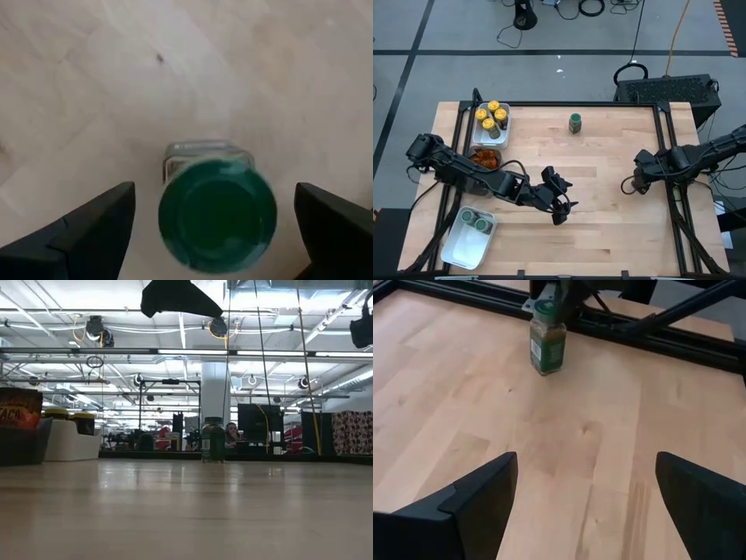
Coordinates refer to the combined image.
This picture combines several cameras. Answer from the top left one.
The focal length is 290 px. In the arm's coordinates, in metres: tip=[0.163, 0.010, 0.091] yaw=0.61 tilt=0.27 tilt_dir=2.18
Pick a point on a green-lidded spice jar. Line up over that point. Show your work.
Green-lidded spice jar: at (218, 215)
Where the gripper would land: (215, 191)
Error right in the image ~ 0.001 m
Error up in the image ~ -0.006 m
Image right, in the arm's axes = (cos(yaw), sin(yaw)) = (cos(0.61), sin(0.61)) = (0.820, 0.573)
Image up, in the arm's axes = (-sin(yaw), cos(yaw)) = (-0.573, 0.820)
Move = error right * image right + error up * image up = 0.001 * (0.820, 0.573) + (-0.006) * (-0.573, 0.820) = (0.004, -0.004) m
New position = tip + move = (0.163, 0.010) + (0.004, -0.004) = (0.167, 0.006) m
Distance to move = sqrt(0.004**2 + (-0.004)**2) = 0.006 m
Lined up before moving (within 0.02 m)? 0.006 < 0.02, so yes
